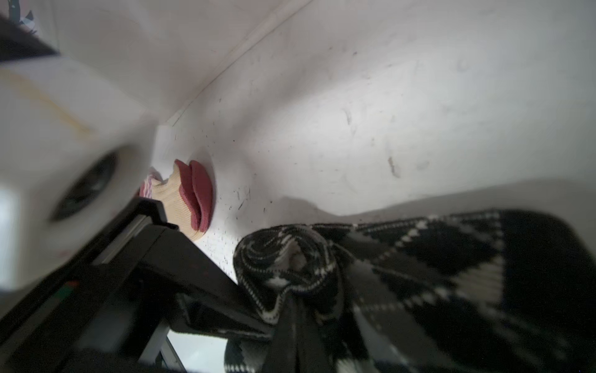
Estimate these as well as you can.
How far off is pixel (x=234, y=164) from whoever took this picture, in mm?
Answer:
around 173 millimeters
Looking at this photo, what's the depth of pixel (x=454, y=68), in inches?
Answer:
around 2.7 inches
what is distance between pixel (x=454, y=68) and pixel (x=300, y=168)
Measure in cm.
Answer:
around 7.6 centimeters
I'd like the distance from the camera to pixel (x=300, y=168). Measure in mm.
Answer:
around 118 millimeters
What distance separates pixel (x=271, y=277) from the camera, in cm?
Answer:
around 9.6 centimeters
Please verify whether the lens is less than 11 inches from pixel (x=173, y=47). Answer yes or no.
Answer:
yes
